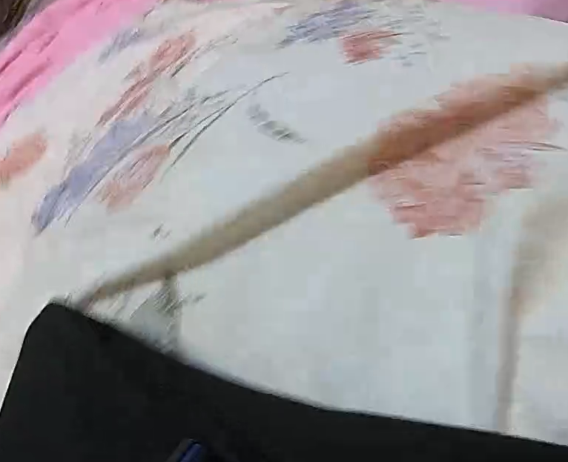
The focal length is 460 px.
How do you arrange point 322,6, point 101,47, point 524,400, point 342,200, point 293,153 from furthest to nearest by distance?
point 101,47 > point 322,6 > point 293,153 > point 342,200 > point 524,400

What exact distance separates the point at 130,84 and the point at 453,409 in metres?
0.39

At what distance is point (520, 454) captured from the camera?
0.289ft

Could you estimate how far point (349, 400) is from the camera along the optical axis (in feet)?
0.45

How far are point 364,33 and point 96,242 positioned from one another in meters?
0.22

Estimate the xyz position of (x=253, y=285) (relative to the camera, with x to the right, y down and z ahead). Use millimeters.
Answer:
(-12, 21, 183)

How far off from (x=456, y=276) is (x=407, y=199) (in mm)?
43

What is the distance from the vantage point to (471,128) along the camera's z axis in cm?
19.8

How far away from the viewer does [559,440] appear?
105 mm

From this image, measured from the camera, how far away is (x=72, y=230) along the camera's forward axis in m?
0.27

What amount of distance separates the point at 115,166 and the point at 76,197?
0.04 meters

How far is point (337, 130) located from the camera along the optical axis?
230mm

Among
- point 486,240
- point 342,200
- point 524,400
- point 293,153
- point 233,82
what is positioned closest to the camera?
point 524,400

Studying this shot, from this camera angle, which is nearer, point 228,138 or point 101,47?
point 228,138

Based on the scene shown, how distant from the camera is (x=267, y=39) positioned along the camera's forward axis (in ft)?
1.12

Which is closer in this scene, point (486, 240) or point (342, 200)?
point (486, 240)

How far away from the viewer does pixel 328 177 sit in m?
0.21

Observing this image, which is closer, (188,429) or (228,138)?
(188,429)

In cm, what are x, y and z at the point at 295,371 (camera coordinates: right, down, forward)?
(0.3, 4.8, 15.2)

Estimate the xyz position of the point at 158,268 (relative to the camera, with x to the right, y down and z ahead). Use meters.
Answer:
(-0.060, 0.015, 0.211)

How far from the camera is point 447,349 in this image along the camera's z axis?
5.38 inches

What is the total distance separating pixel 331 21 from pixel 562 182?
0.23 meters

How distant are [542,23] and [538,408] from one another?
25.4cm
